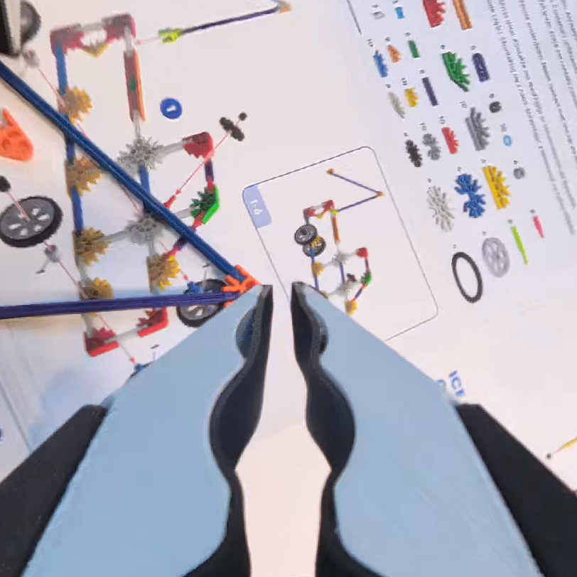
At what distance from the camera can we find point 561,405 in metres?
0.221

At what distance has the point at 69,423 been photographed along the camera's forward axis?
0.089 meters

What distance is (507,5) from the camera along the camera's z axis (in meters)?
0.243

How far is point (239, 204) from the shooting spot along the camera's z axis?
19.1cm

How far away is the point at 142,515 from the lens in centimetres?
7.3

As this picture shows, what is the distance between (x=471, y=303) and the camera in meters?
0.215

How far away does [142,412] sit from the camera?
92mm

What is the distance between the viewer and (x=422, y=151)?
8.63 inches

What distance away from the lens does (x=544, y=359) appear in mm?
222
